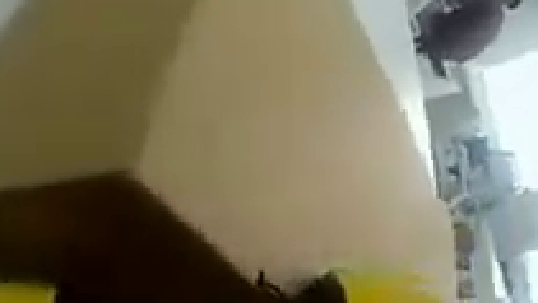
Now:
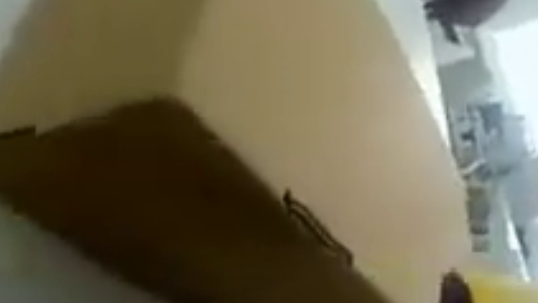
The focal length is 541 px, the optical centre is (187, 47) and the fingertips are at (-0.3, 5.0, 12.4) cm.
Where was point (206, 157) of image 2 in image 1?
[169, 232]
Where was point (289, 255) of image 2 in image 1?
out of view
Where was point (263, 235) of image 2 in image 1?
out of view
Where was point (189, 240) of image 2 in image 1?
out of view
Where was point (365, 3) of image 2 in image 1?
[354, 37]
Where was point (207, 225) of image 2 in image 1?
[174, 292]
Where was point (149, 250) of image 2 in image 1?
out of view
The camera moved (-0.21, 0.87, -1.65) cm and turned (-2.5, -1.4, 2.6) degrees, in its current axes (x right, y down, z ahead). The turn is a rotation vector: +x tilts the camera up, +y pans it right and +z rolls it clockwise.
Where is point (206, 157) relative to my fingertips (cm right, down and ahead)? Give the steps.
In image 1: (169, 232)
Lens distortion: too large to triangulate
Depth ~ 11.4 cm
Right of the camera = (x - centre x) * depth / focal length = (206 - 187) * 11.4 / 541 = 0.4 cm
Down from the camera = (y - centre y) * depth / focal length = (157 - 47) * 11.4 / 541 = 2.3 cm
From the fingertips = (right, down, depth) - fingertips = (0.4, 2.3, 11.4) - (-0.3, 5.0, 12.4) = (0.7, -2.7, -1.0) cm
Would closing now pinch that exact spot? no
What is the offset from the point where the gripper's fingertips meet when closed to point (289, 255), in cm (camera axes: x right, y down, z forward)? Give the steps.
In image 1: out of view, so can't triangulate
Depth ~ 14.3 cm
Right of the camera ~ 2.9 cm
Down from the camera ~ 5.9 cm
From the fingertips = (right, down, depth) - fingertips = (2.9, 5.9, 14.3) - (-0.3, 5.0, 12.4) = (3.2, 0.9, 1.9) cm
Would closing now pinch that exact spot? no
